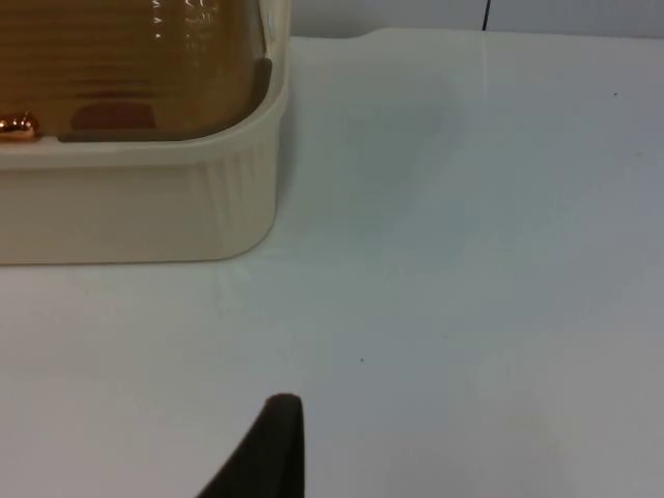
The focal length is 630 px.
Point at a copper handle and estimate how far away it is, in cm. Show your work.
Pixel: (17, 127)
Edge pixels: (19, 113), (19, 141)
Size in pixels = 141 − 113 = 28 px
Physical size ≈ 1.7 cm
Distance = focal length × physical size / size in pixels = 630 × 1.7 / 28 = 38.2 cm
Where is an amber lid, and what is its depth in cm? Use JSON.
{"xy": [136, 62], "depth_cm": 38.3}
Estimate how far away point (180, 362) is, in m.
0.443
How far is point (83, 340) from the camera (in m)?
0.456
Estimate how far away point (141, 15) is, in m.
0.378
